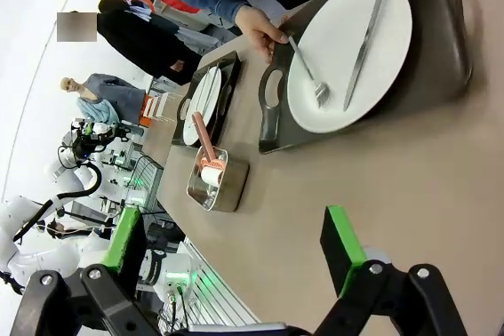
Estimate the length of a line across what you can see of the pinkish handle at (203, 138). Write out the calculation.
Actual size ≈ 10.6 cm
Endpoints: (195, 112), (211, 160)
Size in the image = √((211 - 195)² + (160 - 112)²) = 51 px
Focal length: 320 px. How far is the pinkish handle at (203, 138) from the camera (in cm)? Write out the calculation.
Depth = focal length · actual size / size in the image = 320 · 10.6 / 51 = 66.5 cm
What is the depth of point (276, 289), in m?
0.437
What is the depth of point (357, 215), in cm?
35.9
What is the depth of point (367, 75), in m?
0.410
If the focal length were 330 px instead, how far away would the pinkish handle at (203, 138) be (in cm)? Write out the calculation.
Depth = focal length · actual size / size in the image = 330 · 10.6 / 51 = 68.6 cm
